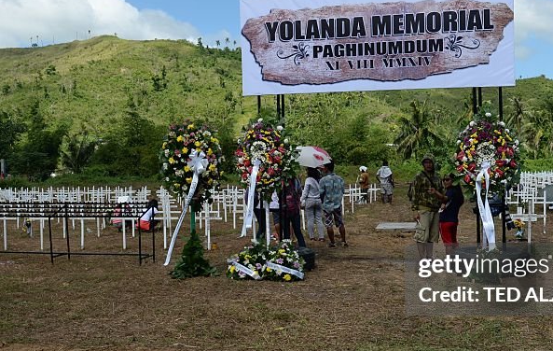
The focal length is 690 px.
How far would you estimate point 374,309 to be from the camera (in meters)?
8.39

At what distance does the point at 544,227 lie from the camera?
1652 cm

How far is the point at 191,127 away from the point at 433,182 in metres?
4.11

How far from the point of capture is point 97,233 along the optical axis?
17625 mm

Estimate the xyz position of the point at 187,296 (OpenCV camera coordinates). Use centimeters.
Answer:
(-121, 166, 952)

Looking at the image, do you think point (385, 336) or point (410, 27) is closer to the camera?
point (385, 336)

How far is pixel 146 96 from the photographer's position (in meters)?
77.8

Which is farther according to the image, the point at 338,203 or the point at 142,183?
the point at 142,183

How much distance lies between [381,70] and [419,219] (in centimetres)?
306

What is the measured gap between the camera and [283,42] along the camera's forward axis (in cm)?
1258

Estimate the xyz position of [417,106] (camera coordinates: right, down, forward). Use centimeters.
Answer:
(915, -445, 4414)

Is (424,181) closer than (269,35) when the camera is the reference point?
Yes

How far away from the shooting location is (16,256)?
45.9ft

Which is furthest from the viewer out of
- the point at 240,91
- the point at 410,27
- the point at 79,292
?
the point at 240,91

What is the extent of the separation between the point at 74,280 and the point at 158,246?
3.90 m

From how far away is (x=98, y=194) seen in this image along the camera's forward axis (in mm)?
21178

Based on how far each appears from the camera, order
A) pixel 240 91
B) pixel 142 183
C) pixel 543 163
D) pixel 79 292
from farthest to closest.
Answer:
pixel 240 91, pixel 543 163, pixel 142 183, pixel 79 292

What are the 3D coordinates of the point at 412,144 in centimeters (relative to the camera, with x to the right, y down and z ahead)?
(873, -201, 4355)

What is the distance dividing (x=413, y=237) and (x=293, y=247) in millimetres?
4870

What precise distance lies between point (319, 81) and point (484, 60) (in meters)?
2.93

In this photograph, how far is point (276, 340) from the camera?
7.08 m

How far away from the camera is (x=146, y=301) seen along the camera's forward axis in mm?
9274

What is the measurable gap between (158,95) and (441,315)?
73.1 meters
